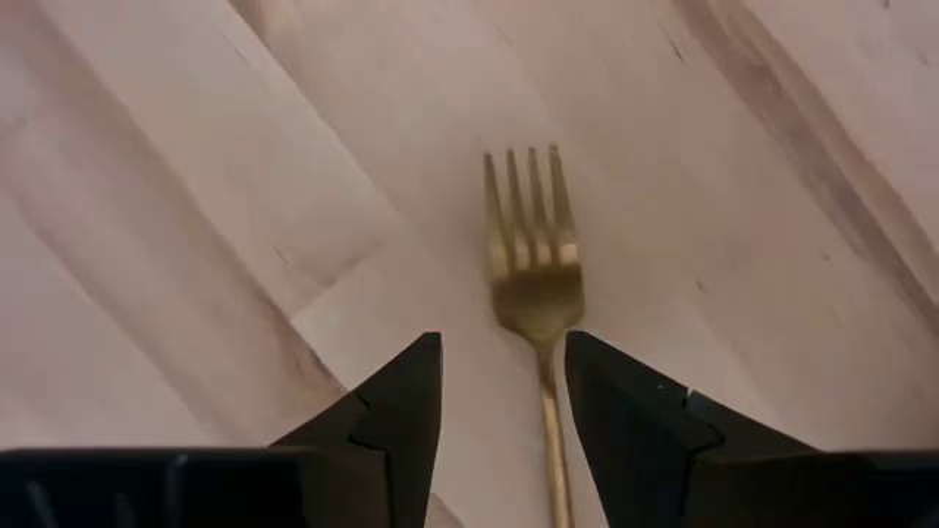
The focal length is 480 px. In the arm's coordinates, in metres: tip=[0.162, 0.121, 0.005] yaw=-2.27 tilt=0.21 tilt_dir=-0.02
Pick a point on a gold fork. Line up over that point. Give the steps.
Gold fork: at (531, 295)
Spot straight below the gripper: (514, 321)
Error right in the picture ≈ 0.004 m
Error up in the picture ≈ 0.007 m
Picture right, in the arm's axes = (cos(yaw), sin(yaw)) = (cos(-2.27), sin(-2.27)) = (-0.644, -0.765)
Picture up, in the arm's axes = (-sin(yaw), cos(yaw)) = (0.765, -0.644)
Move = error right × picture right + error up × picture up = 0.004 × (-0.644, -0.765) + 0.007 × (0.765, -0.644) = (0.003, -0.008) m
Target = tip + move = (0.162, 0.121) + (0.003, -0.008) = (0.165, 0.113) m
Distance to move = √(0.003² + (-0.008)²) = 0.009 m
Already lined up (within 0.02 m)? 0.009 < 0.02, so yes
